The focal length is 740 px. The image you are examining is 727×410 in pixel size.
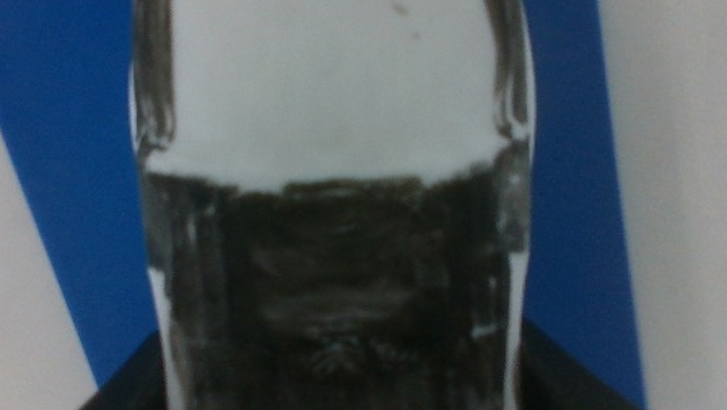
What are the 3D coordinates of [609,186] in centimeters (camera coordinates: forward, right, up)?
(14.3, 4.7, 0.4)

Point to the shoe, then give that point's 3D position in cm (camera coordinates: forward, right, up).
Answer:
(332, 98), at (7.9, -0.3, 1.2)

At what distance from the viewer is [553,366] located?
10.0cm

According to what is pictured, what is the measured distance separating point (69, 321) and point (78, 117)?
1.54 inches

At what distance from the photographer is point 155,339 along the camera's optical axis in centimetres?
11.3

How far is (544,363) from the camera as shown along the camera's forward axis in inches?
3.99

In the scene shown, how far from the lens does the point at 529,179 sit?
0.457 ft

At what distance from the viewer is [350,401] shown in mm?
81

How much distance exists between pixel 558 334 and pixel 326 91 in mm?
94

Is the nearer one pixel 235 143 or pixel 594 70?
pixel 235 143

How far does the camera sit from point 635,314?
15.5cm

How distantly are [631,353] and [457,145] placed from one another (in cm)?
9.6

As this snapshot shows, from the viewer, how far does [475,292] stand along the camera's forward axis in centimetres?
8.4

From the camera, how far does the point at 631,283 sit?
15.2cm

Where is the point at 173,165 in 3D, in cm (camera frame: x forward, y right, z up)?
(8.2, -2.1, 0.4)

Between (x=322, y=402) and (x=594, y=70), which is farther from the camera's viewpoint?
(x=594, y=70)

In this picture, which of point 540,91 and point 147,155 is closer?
point 147,155

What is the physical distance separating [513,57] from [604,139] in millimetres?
25
